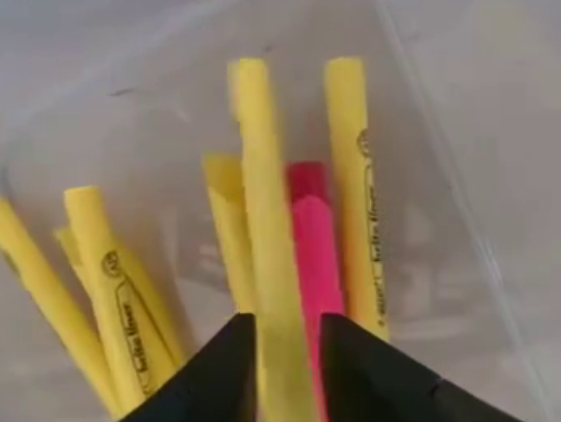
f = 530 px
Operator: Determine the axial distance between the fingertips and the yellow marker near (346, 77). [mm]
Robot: Along the tool axis, the yellow marker near (346, 77) sits beyond the tool tip by 26 mm.
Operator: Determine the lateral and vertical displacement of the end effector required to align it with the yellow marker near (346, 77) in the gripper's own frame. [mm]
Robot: The sideways and vertical offset from the gripper's axis to the yellow marker near (346, 77) is 12 mm to the right and 52 mm up.
